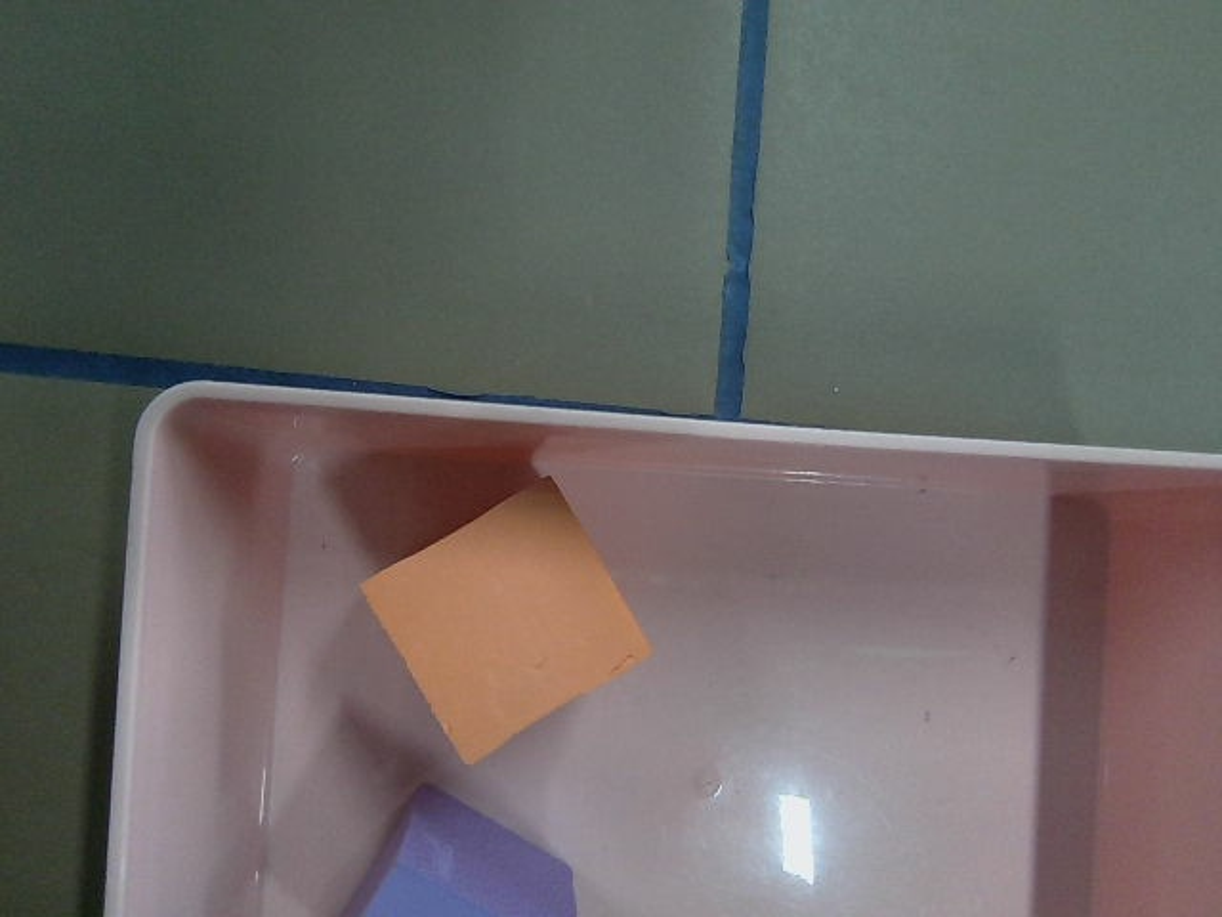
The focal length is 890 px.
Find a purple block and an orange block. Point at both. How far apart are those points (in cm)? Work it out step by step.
Purple block: at (451, 864), depth ≈ 26.7 cm
Orange block: at (506, 616), depth ≈ 25.6 cm
Gap in the image plane ≈ 7.9 cm
Depth gap = 26.7 - 25.6 = 1.1 cm
Distance = sqrt(gap in the image plane^2 + depth gap^2) = sqrt(7.9^2 + 1.1^2) = 8.0 cm
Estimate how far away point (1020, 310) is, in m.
0.34
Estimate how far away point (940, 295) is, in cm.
33.8
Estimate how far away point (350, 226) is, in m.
0.32
